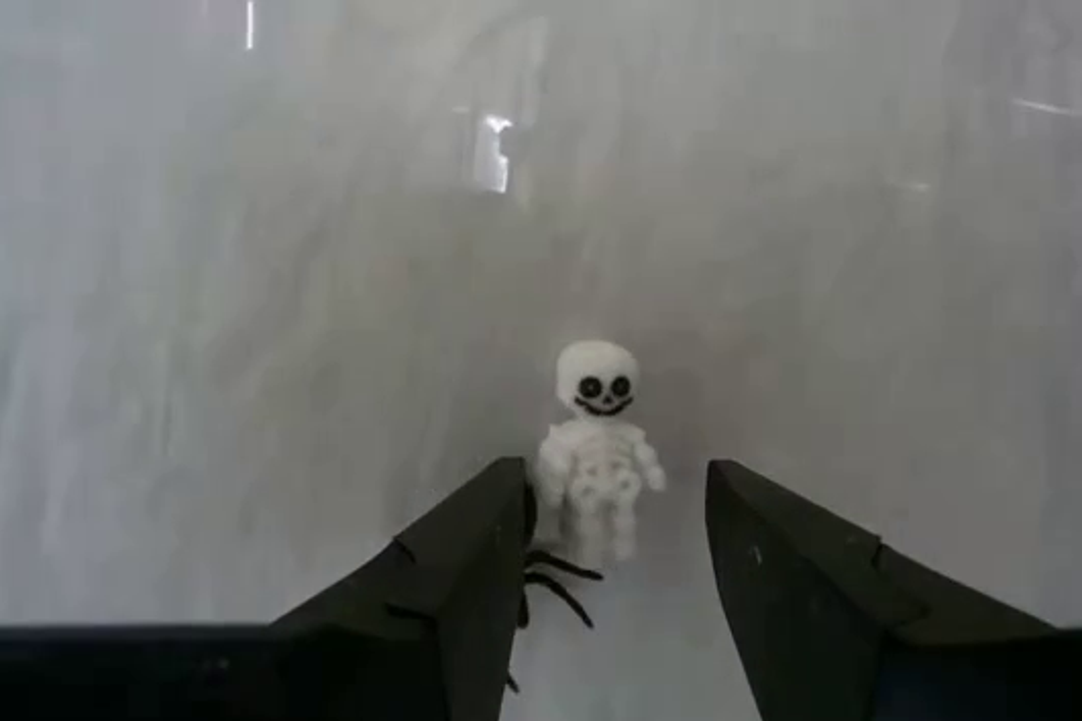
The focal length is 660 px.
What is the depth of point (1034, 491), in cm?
13.3
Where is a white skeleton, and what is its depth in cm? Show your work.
Position in the image: (593, 442)
Opposite edges: (578, 565), (628, 350)
Apparent size = √((628 − 578)² + (565 − 350)²) = 221 px
Actual size ≈ 3.7 cm
Depth = focal length × actual size ÷ apparent size = 660 × 3.7 ÷ 221 = 11.0 cm
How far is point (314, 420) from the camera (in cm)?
10.0
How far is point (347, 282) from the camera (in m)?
0.098
